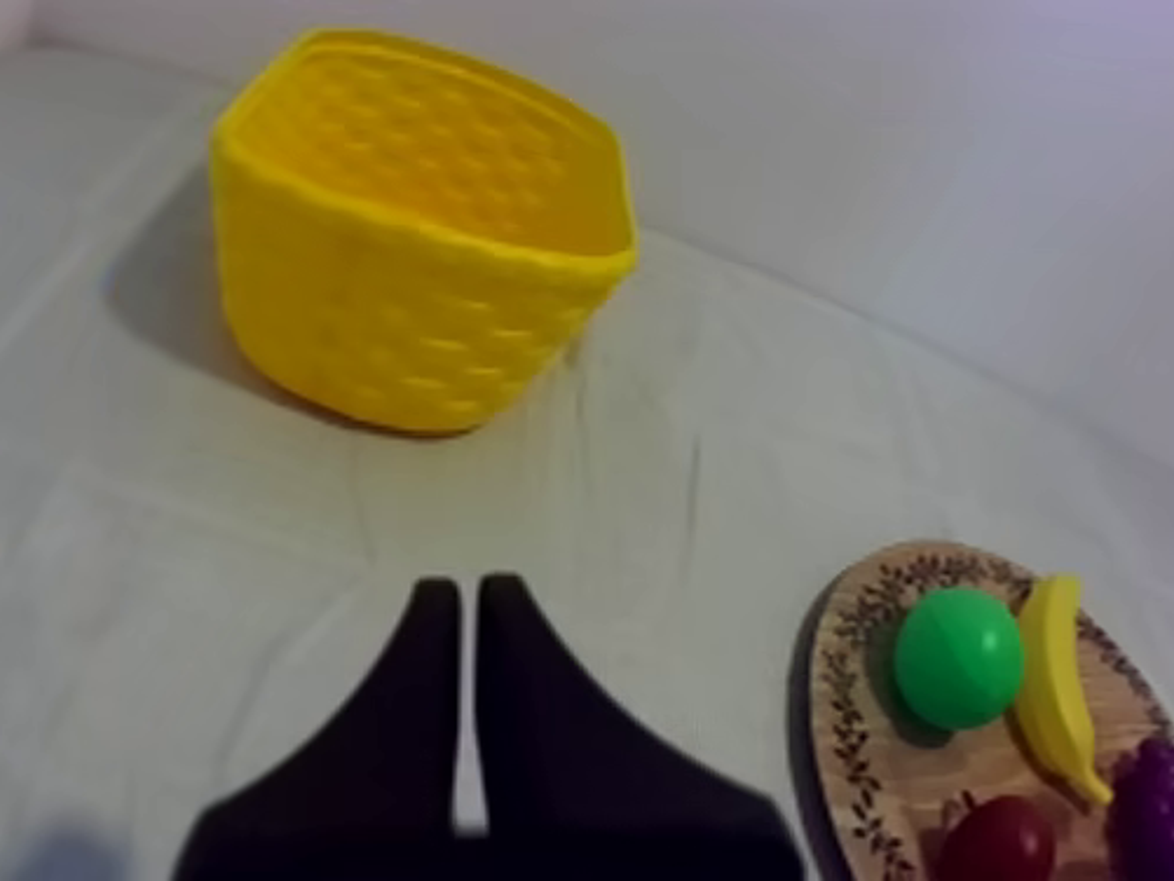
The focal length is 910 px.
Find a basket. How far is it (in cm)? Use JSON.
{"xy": [420, 233], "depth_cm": 34.9}
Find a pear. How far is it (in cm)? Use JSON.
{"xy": [959, 659], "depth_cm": 36.1}
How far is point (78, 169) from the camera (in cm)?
56.1
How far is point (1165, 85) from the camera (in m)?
0.539
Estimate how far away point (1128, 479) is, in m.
0.669
